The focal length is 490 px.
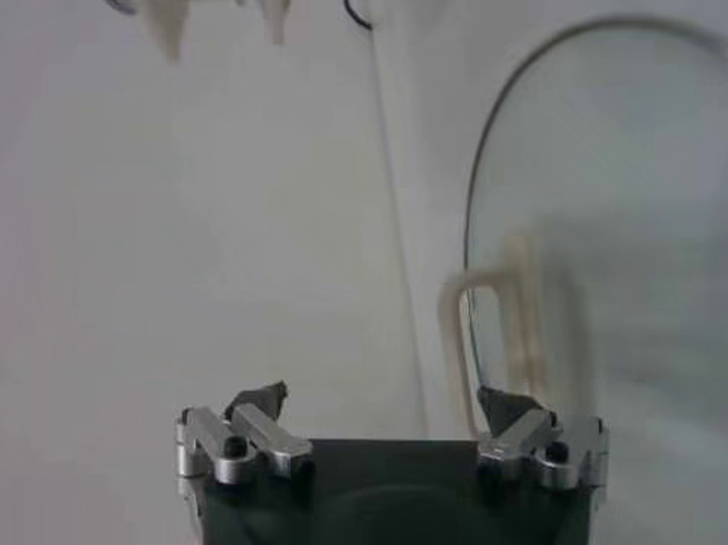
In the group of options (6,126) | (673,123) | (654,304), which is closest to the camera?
(673,123)

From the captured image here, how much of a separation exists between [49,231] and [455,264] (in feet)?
1.575

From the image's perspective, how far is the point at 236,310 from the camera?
59.5 centimetres

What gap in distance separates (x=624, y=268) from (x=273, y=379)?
466 millimetres

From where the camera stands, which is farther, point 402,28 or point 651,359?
point 402,28

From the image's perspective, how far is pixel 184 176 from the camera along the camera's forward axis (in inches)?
23.12

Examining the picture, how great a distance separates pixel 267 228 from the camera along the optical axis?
59.6 centimetres

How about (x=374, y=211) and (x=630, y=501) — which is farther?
(x=374, y=211)

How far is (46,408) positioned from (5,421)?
0.050m

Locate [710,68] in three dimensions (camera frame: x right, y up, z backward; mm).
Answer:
(115, 67, -159)

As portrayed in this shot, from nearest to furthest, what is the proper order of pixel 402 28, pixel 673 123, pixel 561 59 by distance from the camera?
pixel 673 123, pixel 561 59, pixel 402 28

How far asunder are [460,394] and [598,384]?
0.232 metres

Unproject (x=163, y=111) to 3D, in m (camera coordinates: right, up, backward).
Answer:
(-0.241, 0.193, -0.584)

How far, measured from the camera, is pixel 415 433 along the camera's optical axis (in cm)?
61.6

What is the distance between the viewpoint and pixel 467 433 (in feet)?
1.536

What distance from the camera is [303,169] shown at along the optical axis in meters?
0.599

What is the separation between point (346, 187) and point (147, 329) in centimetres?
29.6

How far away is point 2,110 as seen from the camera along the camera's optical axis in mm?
570

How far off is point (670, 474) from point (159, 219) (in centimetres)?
55.6

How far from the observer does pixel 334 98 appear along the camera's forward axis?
1.967ft

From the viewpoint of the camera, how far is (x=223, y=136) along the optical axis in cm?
59.0

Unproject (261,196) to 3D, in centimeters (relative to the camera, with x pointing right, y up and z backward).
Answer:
(-12.5, 9.3, -59.5)

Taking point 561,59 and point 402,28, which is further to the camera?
point 402,28
